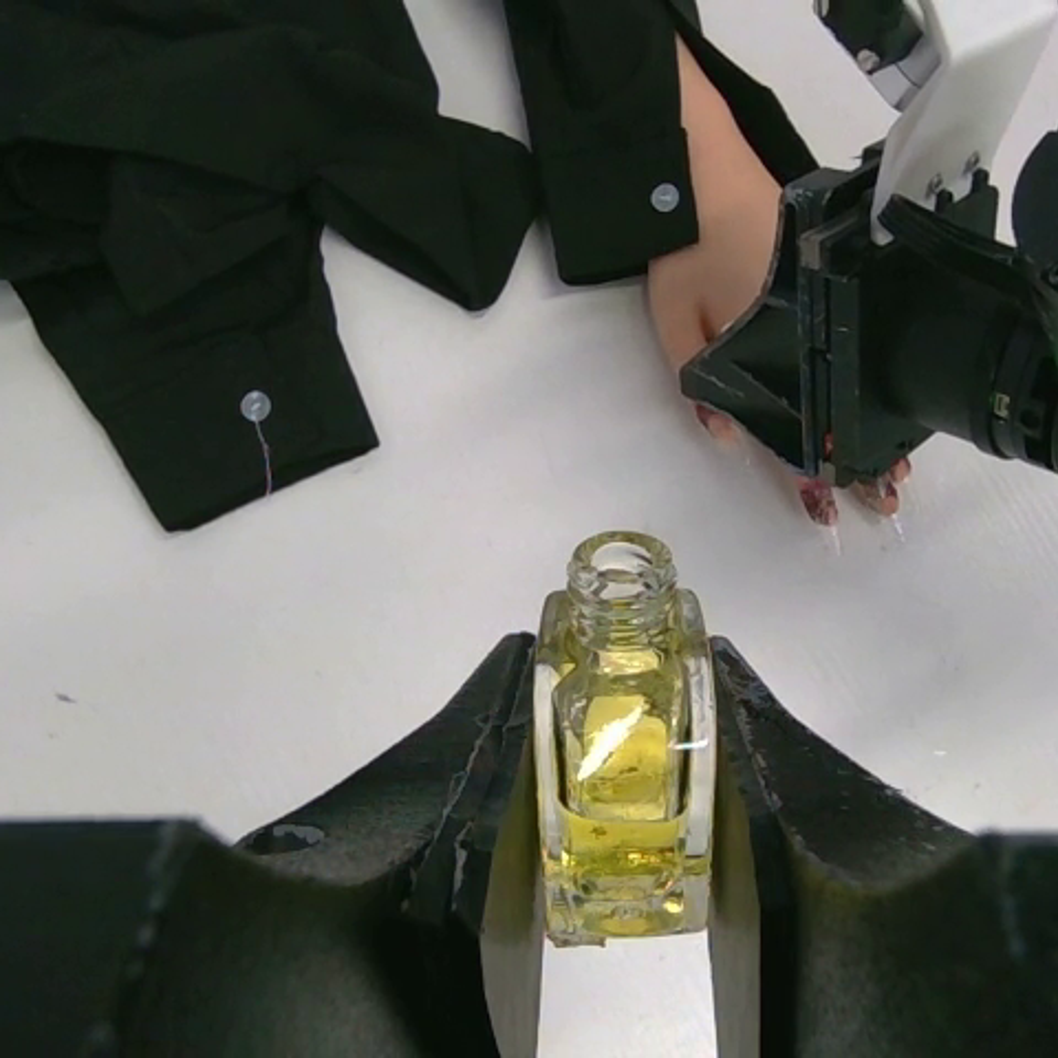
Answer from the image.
If depth keying removed only the more distant of the polish bottle at column 622, row 651 and the cuff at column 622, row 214, would the cuff stay in the picture?
1) no 2) yes

1) no

If you scatter-plot the objects' pixel coordinates on matplotlib's default y-up axes without inverting them, which of the cuff or the polish bottle at column 622, row 651 is plotted higher?
1) the cuff 2) the polish bottle

2) the polish bottle

After applying np.flipud to the image, which would appear higher, the polish bottle at column 622, row 651 or the cuff?
1) the cuff 2) the polish bottle

2) the polish bottle

